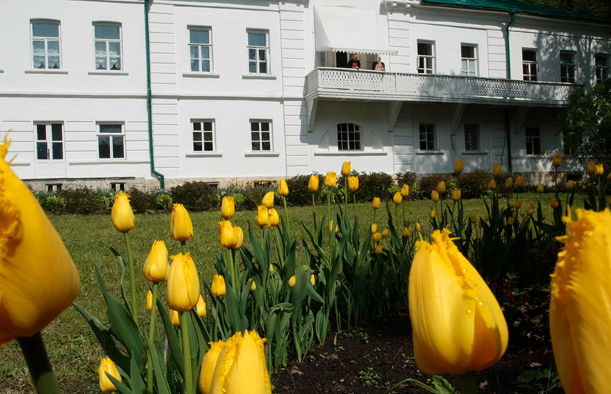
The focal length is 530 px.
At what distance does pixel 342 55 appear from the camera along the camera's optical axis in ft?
65.1

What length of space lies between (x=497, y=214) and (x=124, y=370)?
2.29 meters

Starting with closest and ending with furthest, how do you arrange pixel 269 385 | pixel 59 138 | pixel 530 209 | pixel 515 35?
pixel 269 385 → pixel 530 209 → pixel 59 138 → pixel 515 35

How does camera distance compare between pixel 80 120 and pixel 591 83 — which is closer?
pixel 80 120

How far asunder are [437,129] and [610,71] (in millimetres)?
9241

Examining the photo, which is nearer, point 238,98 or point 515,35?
point 238,98

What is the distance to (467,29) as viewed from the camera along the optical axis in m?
20.8

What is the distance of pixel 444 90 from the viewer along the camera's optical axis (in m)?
19.2

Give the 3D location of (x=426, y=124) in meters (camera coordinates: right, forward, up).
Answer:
(4.57, 20.10, 2.74)

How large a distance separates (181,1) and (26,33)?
4.74m

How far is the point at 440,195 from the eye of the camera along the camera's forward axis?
340cm

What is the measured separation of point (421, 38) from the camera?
66.1 feet

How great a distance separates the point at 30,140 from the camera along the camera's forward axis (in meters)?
15.7

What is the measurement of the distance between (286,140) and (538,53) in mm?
11688

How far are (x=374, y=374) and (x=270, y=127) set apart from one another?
1603cm

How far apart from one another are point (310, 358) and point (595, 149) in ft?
49.0

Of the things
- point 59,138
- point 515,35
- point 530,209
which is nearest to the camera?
point 530,209

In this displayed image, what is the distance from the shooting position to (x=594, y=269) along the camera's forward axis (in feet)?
1.38

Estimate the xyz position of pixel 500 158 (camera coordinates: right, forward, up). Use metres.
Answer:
(7.64, 20.79, 1.50)

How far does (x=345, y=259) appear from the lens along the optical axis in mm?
3203

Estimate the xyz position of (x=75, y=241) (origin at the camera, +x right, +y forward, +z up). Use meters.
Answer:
(-3.16, 7.25, -0.61)

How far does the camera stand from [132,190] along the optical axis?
14.0 metres

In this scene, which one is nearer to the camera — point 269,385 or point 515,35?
point 269,385
